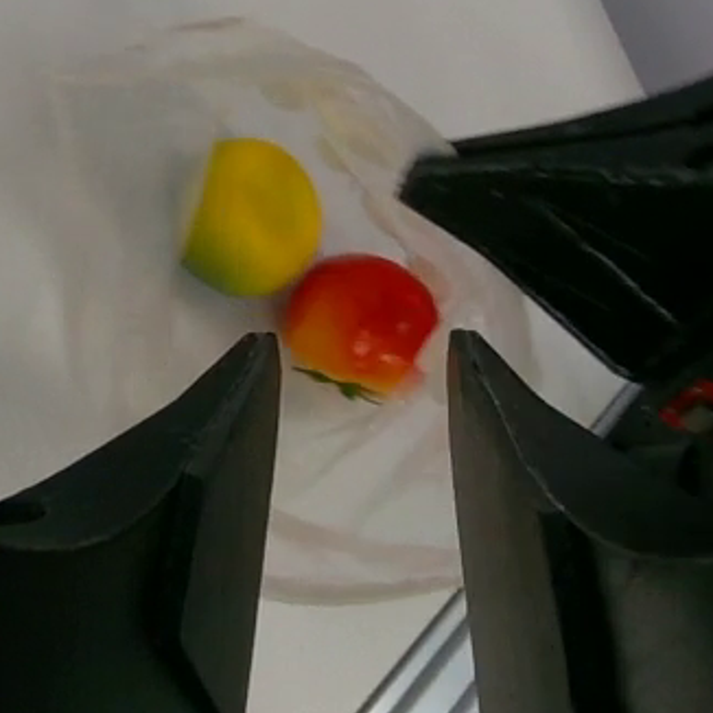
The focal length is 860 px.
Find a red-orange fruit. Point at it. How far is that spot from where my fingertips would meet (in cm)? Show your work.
Where the fingertips would meet: at (360, 354), depth ≈ 14.9 cm
Red-orange fruit: at (359, 320), depth ≈ 40.5 cm
Forward = object depth - fingertip depth = 40.5 - 14.9 = 25.6 cm
Right of the fingertips ≈ 0.1 cm
Down from the fingertips ≈ 1.7 cm
Straight-line distance = √(forward² + right² + down²) = √(25.6² + 0.1² + 1.7²) = 25.7 cm
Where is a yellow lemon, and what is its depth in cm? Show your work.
Location: (252, 215)
Opposite edges: (235, 294), (278, 145)
Apparent span = √((278 - 235)² + (294 - 145)²) = 155 px
Actual span ≈ 7.2 cm
Distance = focal length × actual span / apparent span = 860 × 7.2 / 155 = 39.9 cm
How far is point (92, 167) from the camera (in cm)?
40.0
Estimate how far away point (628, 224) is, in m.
0.203
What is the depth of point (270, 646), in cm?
41.0
